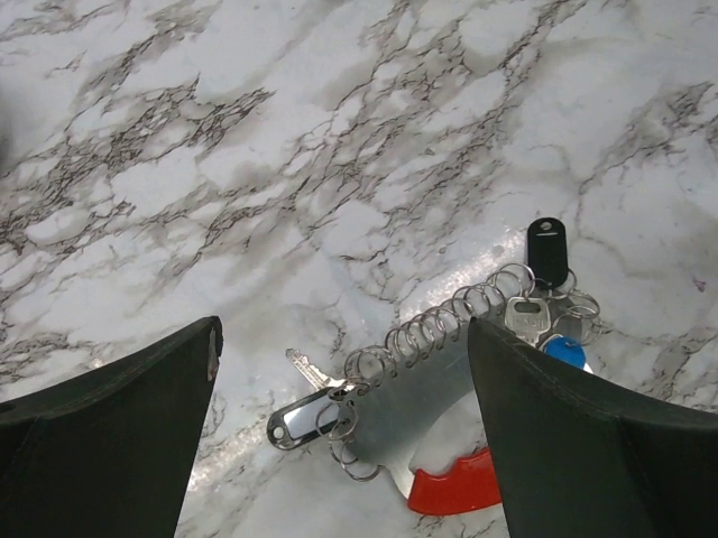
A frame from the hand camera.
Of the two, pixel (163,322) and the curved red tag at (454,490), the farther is pixel (163,322).
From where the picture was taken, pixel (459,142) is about 29 centimeters away.
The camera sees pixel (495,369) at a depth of 12 centimeters.
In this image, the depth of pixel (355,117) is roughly 30 centimeters.
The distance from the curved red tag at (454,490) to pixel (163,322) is 19 centimeters.
